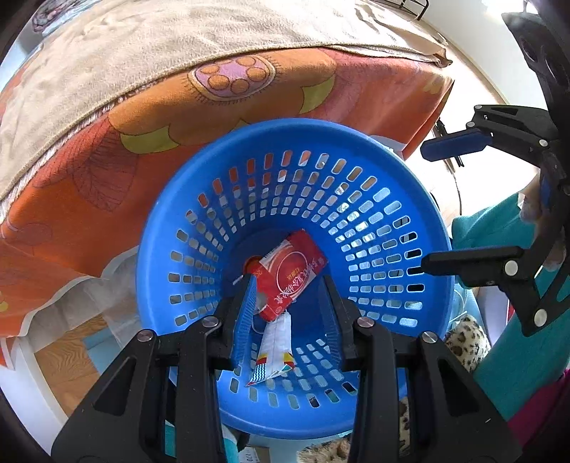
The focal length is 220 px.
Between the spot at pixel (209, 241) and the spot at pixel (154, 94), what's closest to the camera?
Looks like the spot at pixel (154, 94).
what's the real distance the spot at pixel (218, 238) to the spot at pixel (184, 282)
That's roughly 99 mm.
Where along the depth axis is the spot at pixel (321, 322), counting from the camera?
It's 322 mm away.
